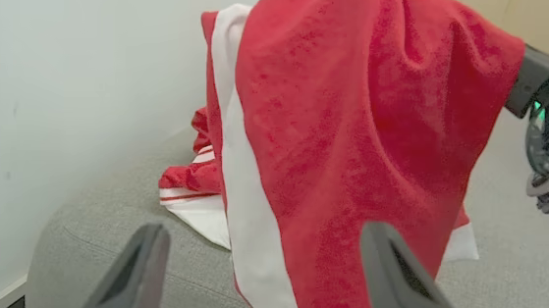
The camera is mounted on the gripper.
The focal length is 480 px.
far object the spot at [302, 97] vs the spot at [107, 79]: spot at [107, 79]
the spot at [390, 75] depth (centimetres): 20.9
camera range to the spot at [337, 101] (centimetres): 22.2
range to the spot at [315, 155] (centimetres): 22.8
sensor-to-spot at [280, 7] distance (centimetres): 24.6
